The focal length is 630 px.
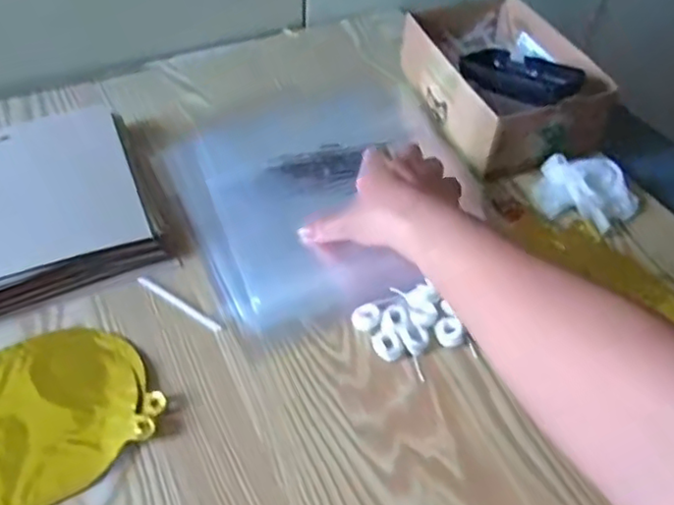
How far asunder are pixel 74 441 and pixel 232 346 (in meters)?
0.116

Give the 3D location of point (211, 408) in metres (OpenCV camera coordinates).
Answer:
(-0.083, 0.103, 0.415)

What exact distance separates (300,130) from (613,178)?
287mm

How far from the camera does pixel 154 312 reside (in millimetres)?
462

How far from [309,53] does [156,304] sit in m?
0.359

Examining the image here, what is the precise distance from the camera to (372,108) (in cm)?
62.0

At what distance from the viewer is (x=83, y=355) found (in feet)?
1.410

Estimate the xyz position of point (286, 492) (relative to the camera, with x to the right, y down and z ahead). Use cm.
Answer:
(-3.1, 14.5, 38.0)

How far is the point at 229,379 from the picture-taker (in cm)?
42.9

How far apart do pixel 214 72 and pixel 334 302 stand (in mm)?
326

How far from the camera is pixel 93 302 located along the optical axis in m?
0.469

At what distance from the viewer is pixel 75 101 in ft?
2.045

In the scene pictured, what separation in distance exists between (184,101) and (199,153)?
0.086 metres

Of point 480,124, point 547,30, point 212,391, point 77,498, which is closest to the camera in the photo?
point 77,498

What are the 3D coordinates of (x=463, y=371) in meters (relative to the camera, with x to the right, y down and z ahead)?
(0.088, 0.083, 0.437)

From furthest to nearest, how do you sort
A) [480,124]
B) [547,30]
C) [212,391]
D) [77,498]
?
[547,30] > [480,124] > [212,391] > [77,498]

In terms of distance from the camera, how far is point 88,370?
16.59 inches

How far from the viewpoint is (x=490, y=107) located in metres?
0.527

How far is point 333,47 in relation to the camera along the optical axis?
70.4cm

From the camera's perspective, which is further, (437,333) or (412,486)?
(437,333)

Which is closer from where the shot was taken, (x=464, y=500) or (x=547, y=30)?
(x=464, y=500)

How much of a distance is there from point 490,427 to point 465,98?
28.5 cm

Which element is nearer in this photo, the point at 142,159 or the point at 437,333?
the point at 437,333
